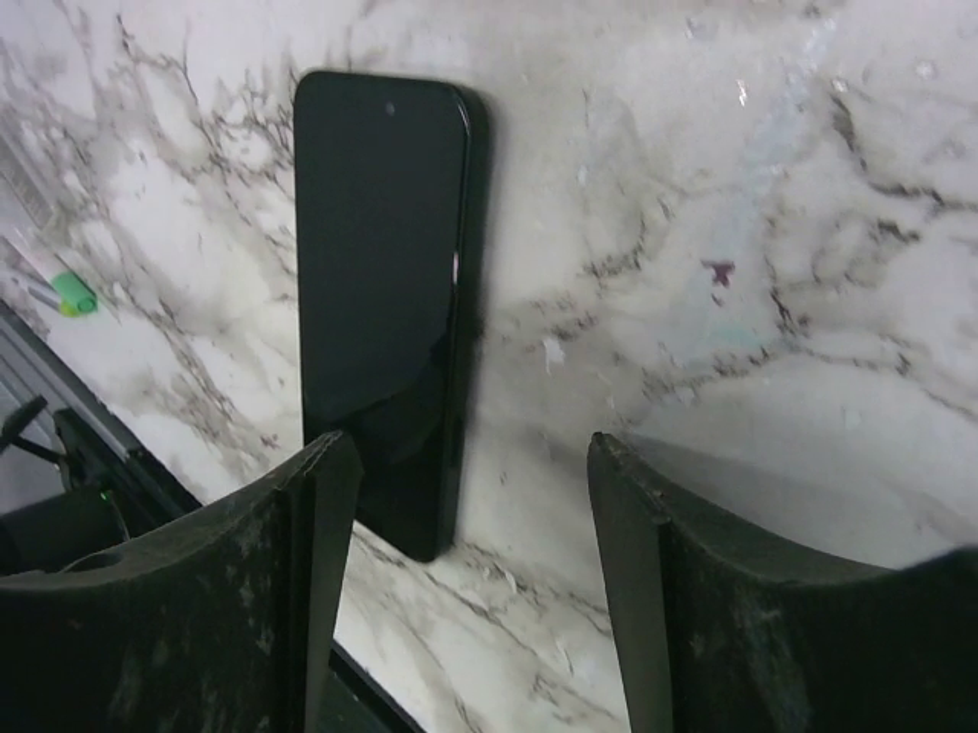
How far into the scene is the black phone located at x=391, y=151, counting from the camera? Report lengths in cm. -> about 15.7 cm
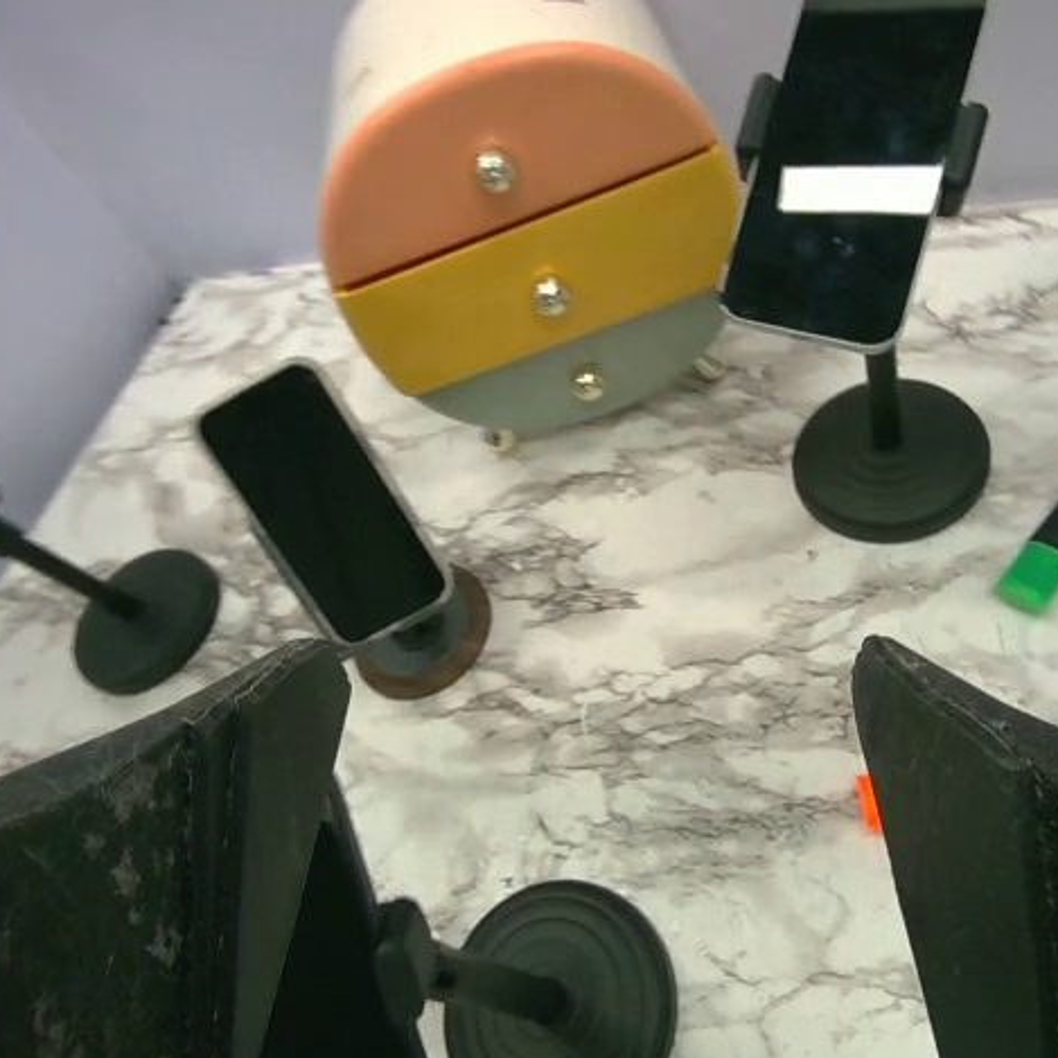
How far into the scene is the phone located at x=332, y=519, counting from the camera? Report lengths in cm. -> about 46.9 cm
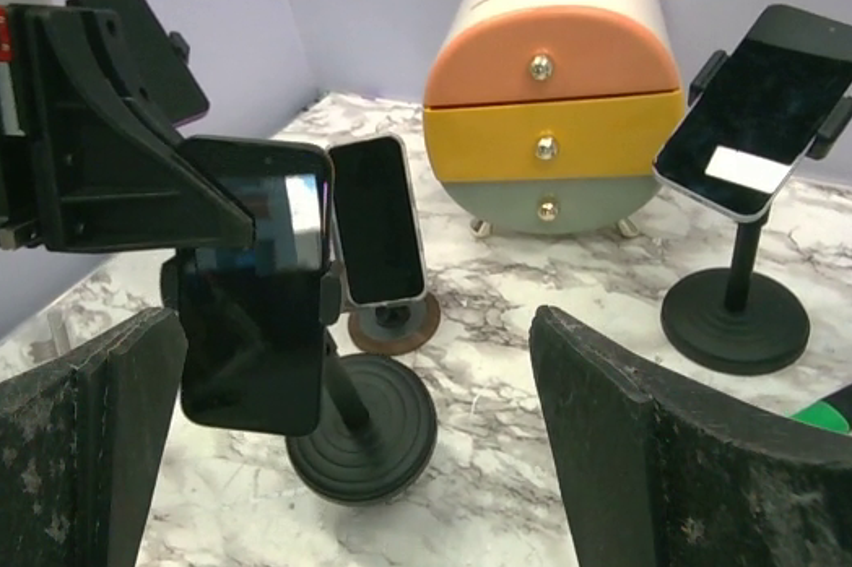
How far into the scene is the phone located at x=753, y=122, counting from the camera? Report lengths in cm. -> about 39.1 cm
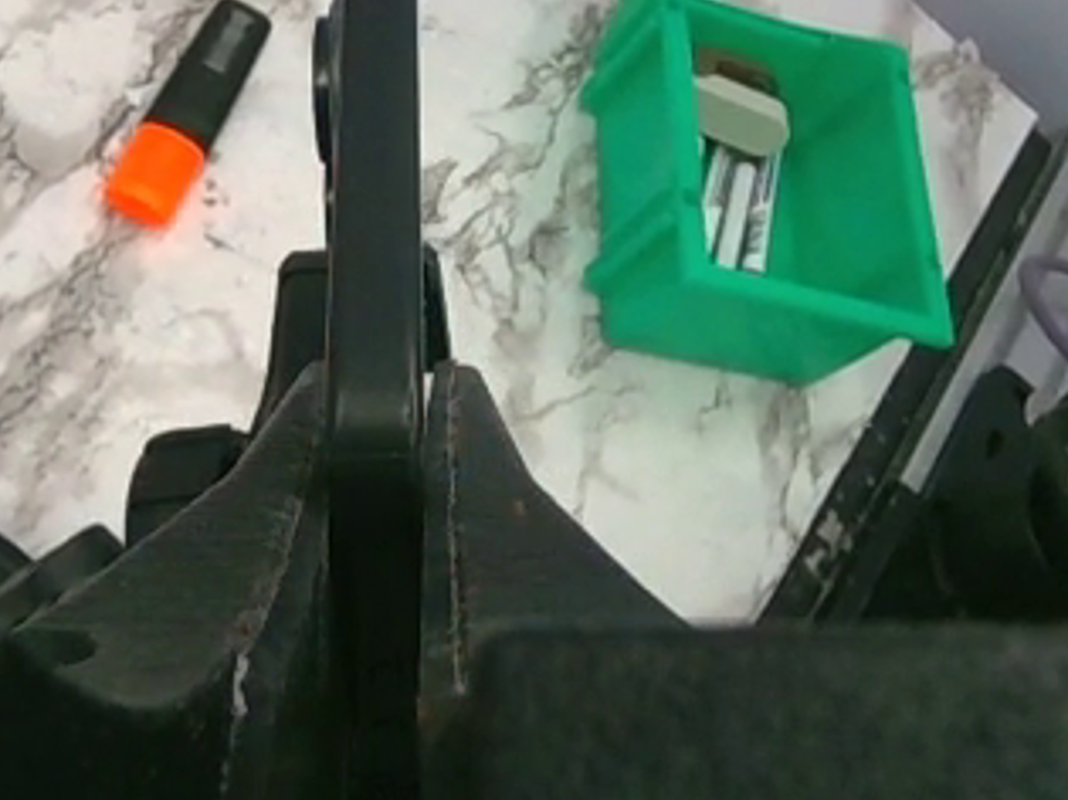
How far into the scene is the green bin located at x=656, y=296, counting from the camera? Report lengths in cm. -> about 49.9 cm
